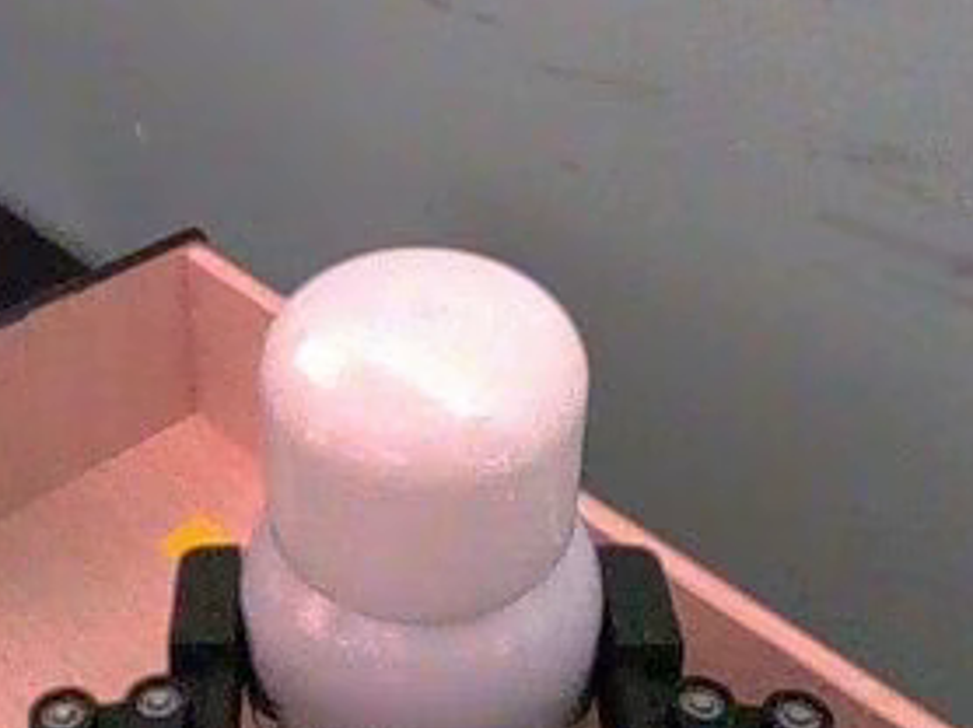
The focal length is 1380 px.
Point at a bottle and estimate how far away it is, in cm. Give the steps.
Pixel: (421, 600)
Edge pixels: (241, 574), (598, 560)
Span in pixels = sqrt((598 - 241)**2 + (574 - 560)**2) = 357 px
Physical span ~ 3.8 cm
Depth = focal length * physical span / span in pixels = 1380 * 3.8 / 357 = 14.7 cm
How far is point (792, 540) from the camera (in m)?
0.368
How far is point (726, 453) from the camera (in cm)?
37.5
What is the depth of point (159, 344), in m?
0.362
